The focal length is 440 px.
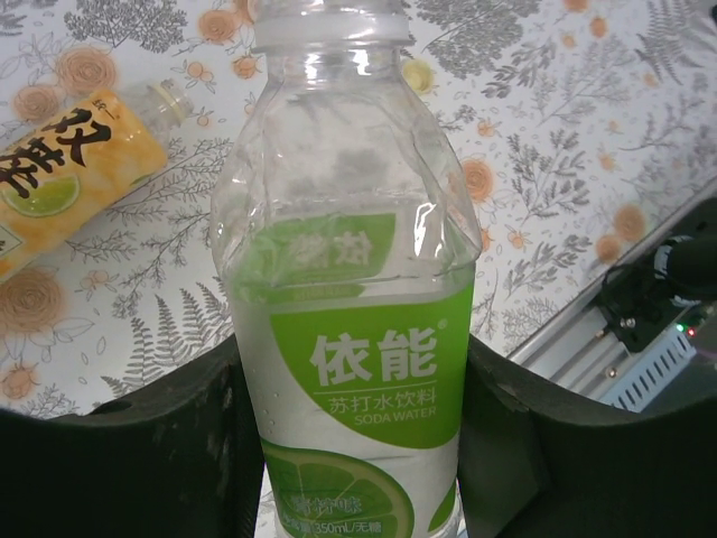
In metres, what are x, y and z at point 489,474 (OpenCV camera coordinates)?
(0.027, 0.040, 0.086)

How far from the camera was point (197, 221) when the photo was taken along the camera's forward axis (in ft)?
1.109

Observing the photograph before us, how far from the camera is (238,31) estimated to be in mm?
359

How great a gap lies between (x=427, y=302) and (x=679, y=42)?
595mm

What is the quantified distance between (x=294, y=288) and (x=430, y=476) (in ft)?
0.195

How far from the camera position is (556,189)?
42.7 cm

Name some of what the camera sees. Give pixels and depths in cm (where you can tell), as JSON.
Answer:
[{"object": "clear bottle", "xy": [352, 281]}, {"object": "yellow bottle", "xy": [67, 168], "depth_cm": 26.3}]

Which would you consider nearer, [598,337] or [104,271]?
[104,271]

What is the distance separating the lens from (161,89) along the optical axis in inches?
11.81

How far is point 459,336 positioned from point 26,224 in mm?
277

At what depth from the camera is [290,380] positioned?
9.2cm

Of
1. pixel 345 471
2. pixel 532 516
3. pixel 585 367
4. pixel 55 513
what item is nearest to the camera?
pixel 55 513

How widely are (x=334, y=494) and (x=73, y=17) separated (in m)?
0.390

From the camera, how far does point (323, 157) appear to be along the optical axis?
0.086 metres

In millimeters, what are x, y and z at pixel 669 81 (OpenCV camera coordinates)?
(348, -208, 480)

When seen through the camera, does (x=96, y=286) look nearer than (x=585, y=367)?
Yes

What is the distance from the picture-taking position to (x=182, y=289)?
33.0 cm

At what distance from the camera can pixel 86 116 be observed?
0.879ft
